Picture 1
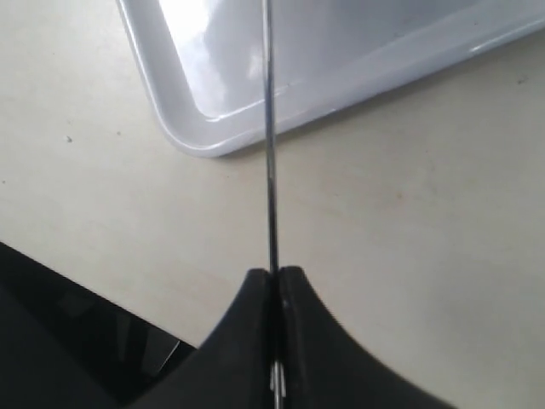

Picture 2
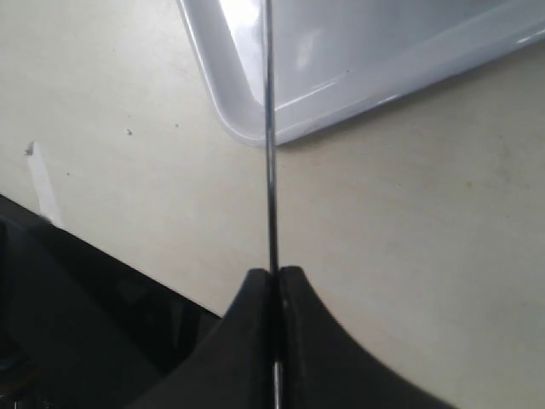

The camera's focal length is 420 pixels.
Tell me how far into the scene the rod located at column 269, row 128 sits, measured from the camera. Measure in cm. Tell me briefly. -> The camera is 20.6 cm from the rod located at column 269, row 128.
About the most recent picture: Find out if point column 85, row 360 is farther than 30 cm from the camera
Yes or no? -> yes
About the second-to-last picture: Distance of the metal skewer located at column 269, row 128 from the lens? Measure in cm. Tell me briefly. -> The camera is 19.2 cm from the metal skewer located at column 269, row 128.
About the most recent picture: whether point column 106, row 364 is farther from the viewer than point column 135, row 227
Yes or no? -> yes
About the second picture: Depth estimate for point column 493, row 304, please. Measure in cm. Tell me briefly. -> About 17.3 cm.
